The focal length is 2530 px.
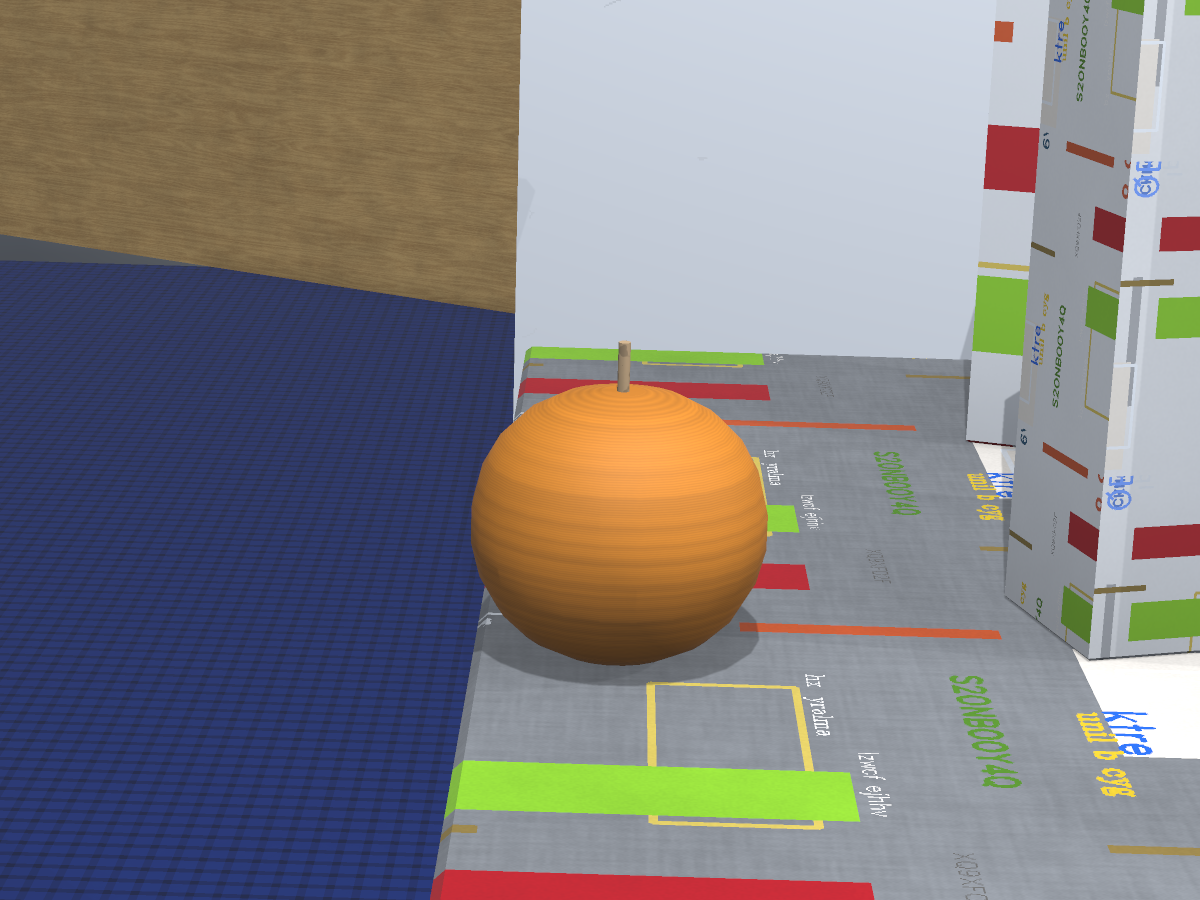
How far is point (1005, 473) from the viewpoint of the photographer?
666 mm

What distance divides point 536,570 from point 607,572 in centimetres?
1.5

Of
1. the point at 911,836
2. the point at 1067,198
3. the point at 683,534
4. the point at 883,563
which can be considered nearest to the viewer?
the point at 911,836

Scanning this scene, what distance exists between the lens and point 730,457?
1.655 feet

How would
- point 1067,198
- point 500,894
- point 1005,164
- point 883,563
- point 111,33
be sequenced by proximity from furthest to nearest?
1. point 111,33
2. point 1005,164
3. point 883,563
4. point 1067,198
5. point 500,894

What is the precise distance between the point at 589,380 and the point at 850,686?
253 mm

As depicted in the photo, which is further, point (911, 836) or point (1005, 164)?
point (1005, 164)

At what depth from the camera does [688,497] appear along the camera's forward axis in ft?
1.62

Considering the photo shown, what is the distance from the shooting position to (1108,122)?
50.9 cm

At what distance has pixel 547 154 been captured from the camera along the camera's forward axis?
3.072 ft

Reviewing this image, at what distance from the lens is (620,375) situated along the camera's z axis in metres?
0.51

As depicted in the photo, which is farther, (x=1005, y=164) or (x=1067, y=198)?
(x=1005, y=164)

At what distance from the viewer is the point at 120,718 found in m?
2.73

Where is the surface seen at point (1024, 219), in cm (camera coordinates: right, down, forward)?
(11.3, -6.1, 67.4)

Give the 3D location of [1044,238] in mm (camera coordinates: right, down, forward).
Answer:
(95, -45, 540)

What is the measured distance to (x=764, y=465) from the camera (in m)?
0.67

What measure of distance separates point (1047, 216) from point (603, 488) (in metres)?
0.12

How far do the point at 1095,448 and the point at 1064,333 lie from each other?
0.03 meters

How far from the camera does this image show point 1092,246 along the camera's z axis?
519mm

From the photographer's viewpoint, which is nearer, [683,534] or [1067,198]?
[683,534]

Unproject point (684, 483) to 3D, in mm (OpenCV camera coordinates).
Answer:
(16, 7, 494)

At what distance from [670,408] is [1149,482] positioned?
10.2 centimetres

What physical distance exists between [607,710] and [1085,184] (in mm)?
146
